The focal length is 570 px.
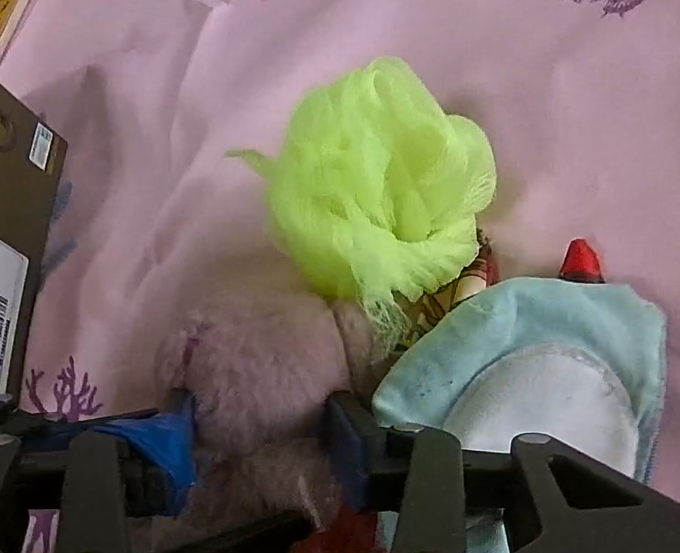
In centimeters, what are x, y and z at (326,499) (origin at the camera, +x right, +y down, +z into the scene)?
(-0.2, 5.5, 13.4)

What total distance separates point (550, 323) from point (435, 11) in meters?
0.168

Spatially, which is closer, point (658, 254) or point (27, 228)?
point (658, 254)

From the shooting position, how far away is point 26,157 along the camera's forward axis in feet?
0.961

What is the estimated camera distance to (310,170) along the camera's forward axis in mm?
153

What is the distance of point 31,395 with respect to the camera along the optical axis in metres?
0.248

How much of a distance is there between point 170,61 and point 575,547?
0.320 metres

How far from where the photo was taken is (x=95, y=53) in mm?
356

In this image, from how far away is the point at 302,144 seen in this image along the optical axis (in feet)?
0.509

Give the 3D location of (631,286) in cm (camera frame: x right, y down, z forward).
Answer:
(9.3, 0.4, 16.6)

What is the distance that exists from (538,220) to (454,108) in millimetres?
62

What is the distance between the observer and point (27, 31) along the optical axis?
434 mm

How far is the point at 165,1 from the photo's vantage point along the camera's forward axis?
13.88 inches

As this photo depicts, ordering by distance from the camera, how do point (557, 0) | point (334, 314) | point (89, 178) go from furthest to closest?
point (89, 178)
point (557, 0)
point (334, 314)

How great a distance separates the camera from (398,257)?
15.7 centimetres

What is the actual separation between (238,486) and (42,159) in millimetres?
262

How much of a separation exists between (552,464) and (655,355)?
0.081m

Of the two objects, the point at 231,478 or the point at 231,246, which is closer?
the point at 231,478

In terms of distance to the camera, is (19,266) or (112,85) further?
(112,85)

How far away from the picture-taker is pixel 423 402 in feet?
0.471

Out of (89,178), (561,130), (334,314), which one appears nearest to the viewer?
(334,314)

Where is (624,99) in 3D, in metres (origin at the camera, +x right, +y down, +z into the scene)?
(0.109, -0.065, 0.191)

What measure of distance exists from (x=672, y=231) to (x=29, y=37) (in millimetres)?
505
